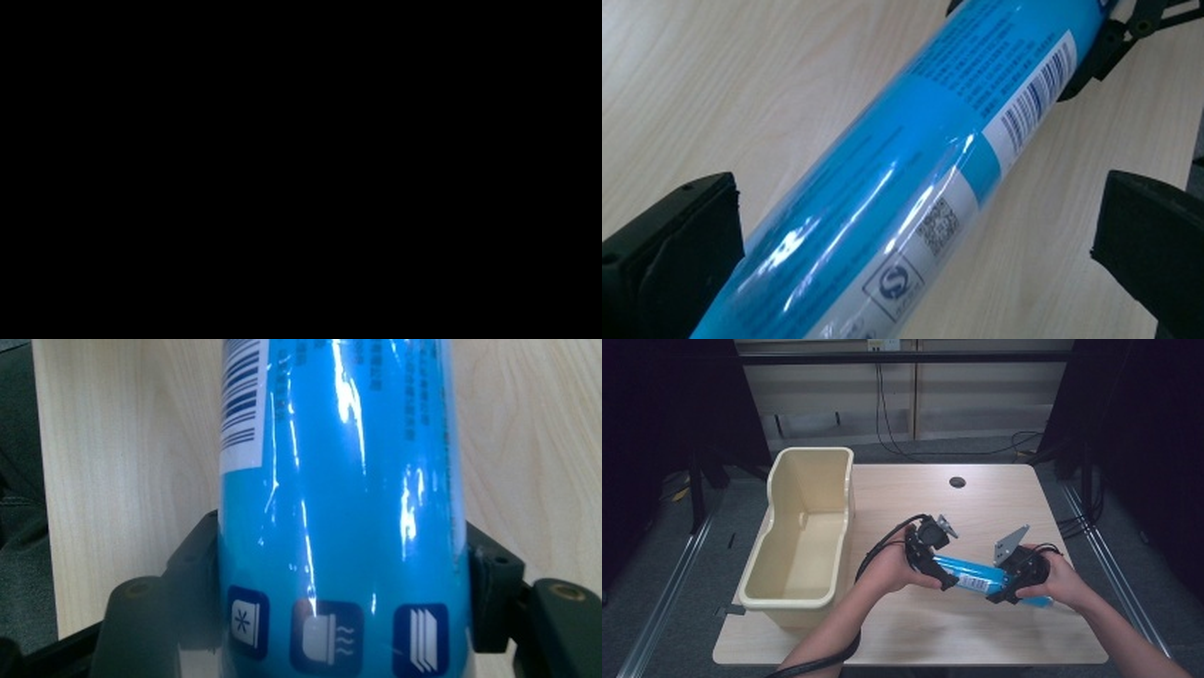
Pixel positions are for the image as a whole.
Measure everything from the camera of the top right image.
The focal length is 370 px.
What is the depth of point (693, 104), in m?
0.232
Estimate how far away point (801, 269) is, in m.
0.090
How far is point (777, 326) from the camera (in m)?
0.086
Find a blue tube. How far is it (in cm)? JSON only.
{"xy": [927, 177], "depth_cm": 11.3}
